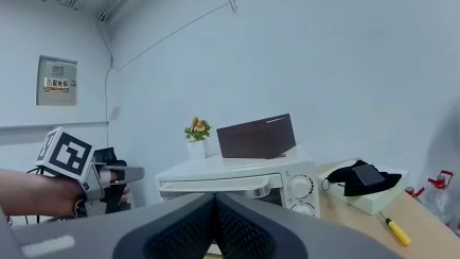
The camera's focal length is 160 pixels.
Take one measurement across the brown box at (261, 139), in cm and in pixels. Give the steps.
True size ≈ 22.4 cm
Endpoints: (220, 149), (292, 132)
Size in the image = √((292 − 220)² + (149 − 132)²) = 74 px
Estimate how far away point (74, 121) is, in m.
1.396
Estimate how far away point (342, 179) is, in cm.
51.5
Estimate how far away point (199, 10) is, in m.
1.313
